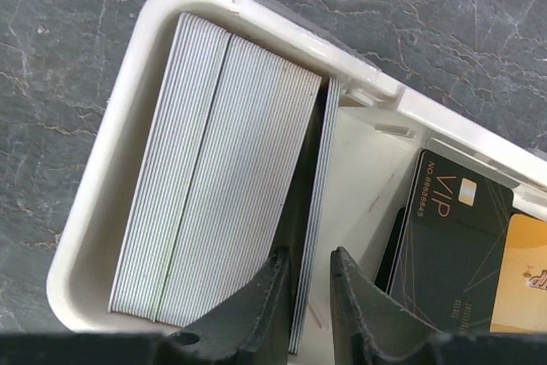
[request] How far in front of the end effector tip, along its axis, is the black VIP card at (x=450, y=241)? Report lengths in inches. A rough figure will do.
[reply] 1in.
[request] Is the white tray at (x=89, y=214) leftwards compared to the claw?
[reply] Yes.
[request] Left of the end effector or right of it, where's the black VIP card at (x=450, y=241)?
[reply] Right.
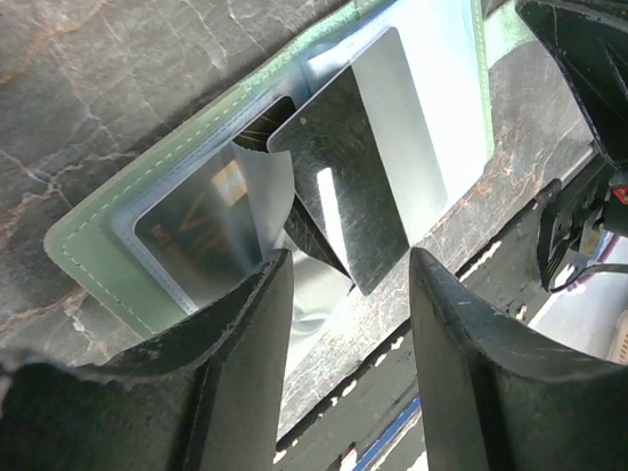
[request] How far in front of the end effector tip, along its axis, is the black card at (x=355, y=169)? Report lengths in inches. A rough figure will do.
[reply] 1in.
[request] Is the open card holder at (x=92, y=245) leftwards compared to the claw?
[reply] Yes.
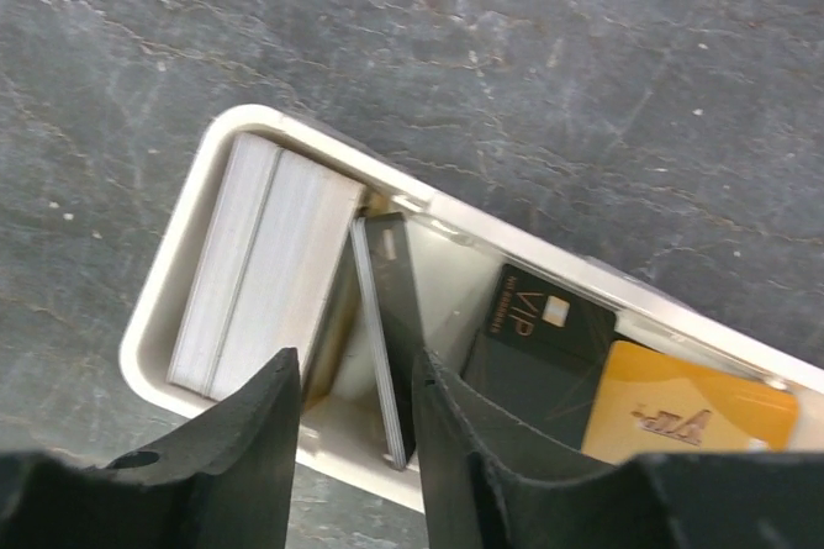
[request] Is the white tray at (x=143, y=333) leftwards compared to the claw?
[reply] Yes.
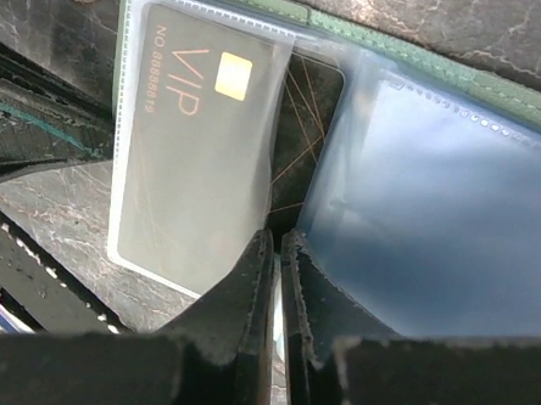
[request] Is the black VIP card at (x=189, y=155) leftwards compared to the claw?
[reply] Yes.
